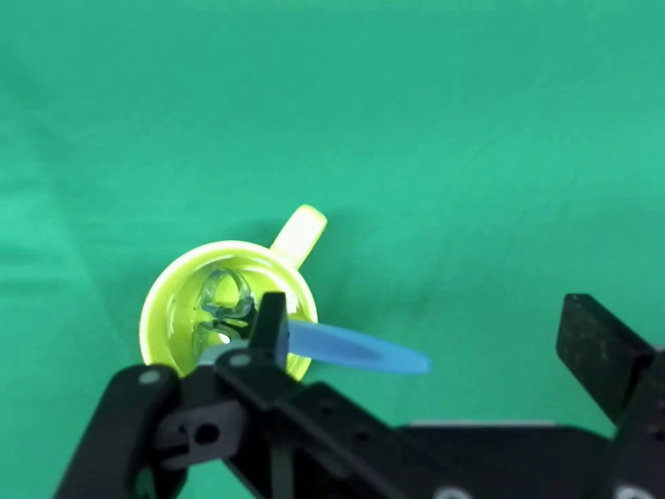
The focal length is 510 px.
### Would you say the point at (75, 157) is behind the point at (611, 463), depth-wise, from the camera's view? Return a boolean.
true

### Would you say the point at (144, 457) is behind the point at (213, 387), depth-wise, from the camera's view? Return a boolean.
false

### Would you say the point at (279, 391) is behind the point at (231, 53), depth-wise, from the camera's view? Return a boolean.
false

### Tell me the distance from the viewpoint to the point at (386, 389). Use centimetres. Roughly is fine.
34 centimetres

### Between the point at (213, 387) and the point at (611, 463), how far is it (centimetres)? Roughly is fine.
8 centimetres

